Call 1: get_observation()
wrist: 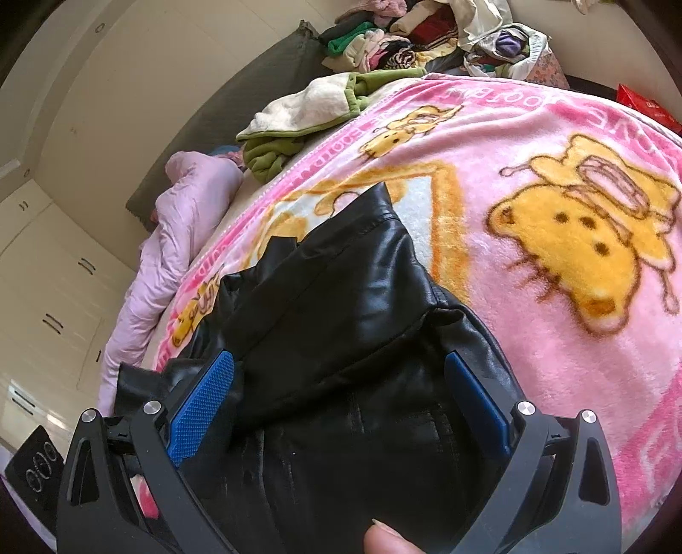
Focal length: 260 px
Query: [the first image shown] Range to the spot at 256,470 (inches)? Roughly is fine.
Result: That's 7 inches.
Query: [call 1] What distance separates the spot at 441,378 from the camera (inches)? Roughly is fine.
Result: Roughly 6 inches.
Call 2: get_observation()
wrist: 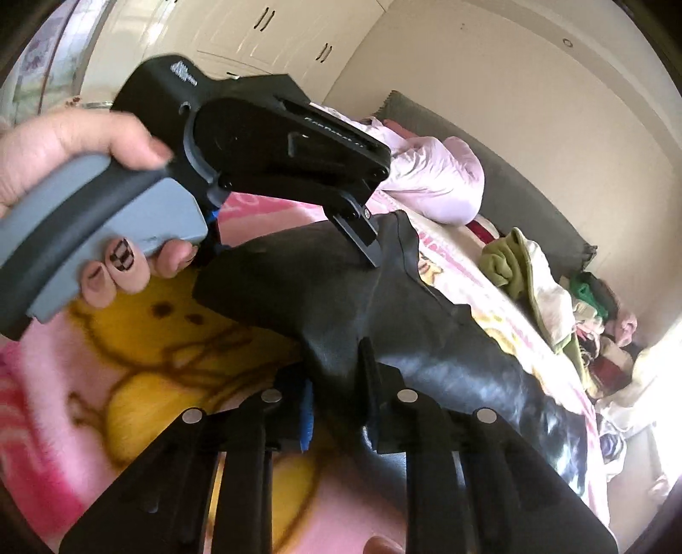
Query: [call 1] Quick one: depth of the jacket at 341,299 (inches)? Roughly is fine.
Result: The jacket at 341,299 sits about 9 inches away.
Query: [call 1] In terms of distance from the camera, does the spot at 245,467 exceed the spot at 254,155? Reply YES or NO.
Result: NO
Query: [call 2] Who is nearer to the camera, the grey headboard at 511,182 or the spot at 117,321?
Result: That would be the spot at 117,321.
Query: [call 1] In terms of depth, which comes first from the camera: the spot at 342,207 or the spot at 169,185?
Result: The spot at 342,207, by the look of it.
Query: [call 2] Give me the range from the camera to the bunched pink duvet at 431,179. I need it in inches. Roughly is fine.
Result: Maybe 32 inches.
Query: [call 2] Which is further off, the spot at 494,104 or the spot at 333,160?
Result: The farther one is the spot at 494,104.
